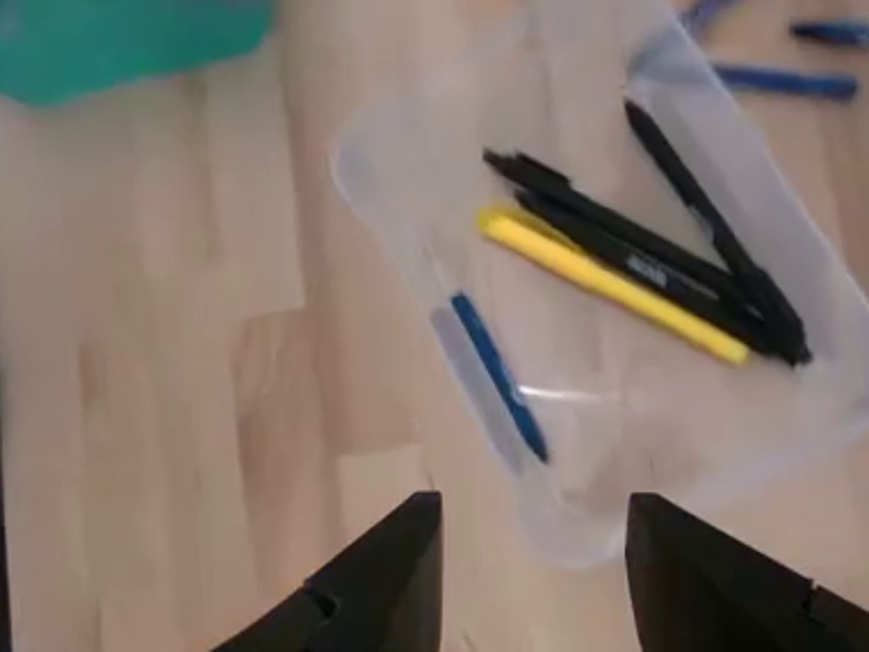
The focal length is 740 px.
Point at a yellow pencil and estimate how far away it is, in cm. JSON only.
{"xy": [516, 229], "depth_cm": 34.1}
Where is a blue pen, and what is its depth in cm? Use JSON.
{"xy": [835, 33], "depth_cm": 32.4}
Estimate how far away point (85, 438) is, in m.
0.40
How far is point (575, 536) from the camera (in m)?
0.33
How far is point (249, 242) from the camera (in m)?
0.39
